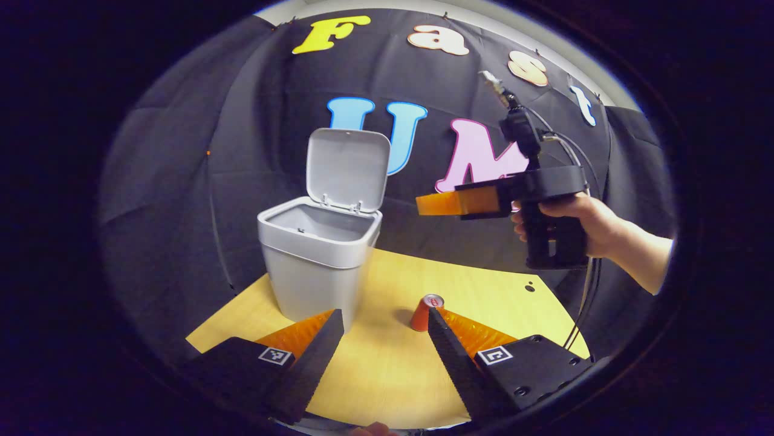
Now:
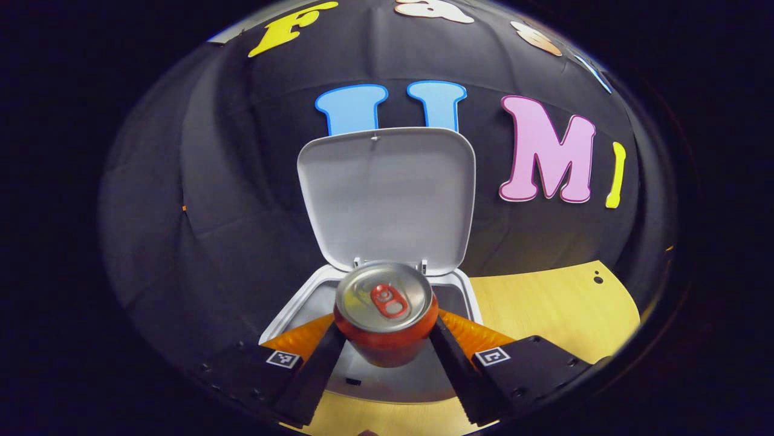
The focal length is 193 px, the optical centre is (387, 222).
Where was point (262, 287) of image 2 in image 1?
[245, 227]
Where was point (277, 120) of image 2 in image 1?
[299, 109]
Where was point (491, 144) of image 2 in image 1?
[436, 151]
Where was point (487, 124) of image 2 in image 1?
[436, 136]
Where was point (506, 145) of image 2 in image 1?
[446, 153]
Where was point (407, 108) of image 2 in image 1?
[384, 118]
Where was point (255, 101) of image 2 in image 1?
[288, 90]
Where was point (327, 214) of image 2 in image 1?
[315, 166]
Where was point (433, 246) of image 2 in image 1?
[363, 192]
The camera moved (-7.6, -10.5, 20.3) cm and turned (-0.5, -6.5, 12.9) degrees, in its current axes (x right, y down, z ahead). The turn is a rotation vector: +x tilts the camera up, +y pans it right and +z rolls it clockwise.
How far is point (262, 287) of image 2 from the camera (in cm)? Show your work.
Same point in image 1: (245, 227)
Lens distortion: too large to triangulate
Depth ≈ 52.3 cm
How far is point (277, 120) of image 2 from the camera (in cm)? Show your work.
Same point in image 1: (299, 109)
Lens distortion: too large to triangulate
Depth ≈ 36.8 cm
